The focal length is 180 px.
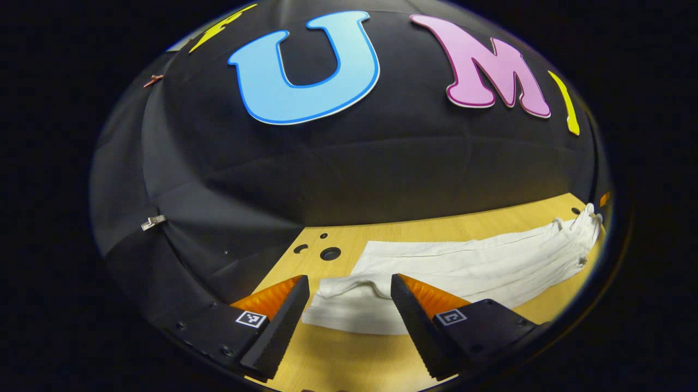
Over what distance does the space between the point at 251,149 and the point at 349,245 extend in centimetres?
35.5

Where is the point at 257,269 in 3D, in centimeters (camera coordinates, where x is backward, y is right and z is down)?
(-49.4, -31.4, 27.0)

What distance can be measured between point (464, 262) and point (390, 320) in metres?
0.182

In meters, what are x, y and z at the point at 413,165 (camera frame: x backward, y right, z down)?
(-0.334, 0.131, -0.082)

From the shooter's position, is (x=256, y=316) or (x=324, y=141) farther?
(x=324, y=141)

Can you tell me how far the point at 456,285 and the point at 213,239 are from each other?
0.655 meters

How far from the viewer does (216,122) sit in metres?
0.307

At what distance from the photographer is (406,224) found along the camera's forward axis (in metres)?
0.440

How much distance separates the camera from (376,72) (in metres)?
0.225

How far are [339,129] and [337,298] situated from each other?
0.353 m

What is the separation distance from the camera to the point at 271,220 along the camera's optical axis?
19.45 inches

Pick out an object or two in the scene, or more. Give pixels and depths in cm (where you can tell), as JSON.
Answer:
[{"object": "wooden table", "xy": [349, 359]}, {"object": "white trousers", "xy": [463, 267], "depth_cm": 24.8}]

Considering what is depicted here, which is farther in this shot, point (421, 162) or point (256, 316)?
point (421, 162)

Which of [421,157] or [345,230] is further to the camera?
[345,230]

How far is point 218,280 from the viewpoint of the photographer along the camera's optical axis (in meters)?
0.433

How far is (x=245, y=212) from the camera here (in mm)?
464

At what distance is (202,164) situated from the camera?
1.248 ft

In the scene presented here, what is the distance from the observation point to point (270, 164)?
371 millimetres
